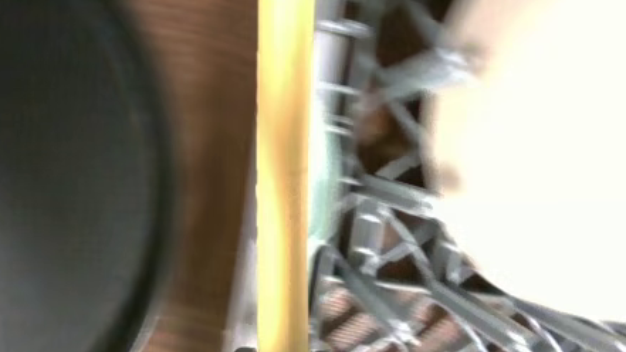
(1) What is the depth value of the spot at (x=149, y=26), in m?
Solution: I'd say 0.246 m.
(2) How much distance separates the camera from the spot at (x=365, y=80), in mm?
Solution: Estimated at 258 mm.
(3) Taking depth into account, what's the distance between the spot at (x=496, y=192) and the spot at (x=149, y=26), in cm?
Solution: About 19.2 cm apart.
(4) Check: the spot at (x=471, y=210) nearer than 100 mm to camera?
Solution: no
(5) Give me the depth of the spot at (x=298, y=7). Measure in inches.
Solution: I'd say 2.7 in.
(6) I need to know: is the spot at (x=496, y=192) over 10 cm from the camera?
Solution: yes
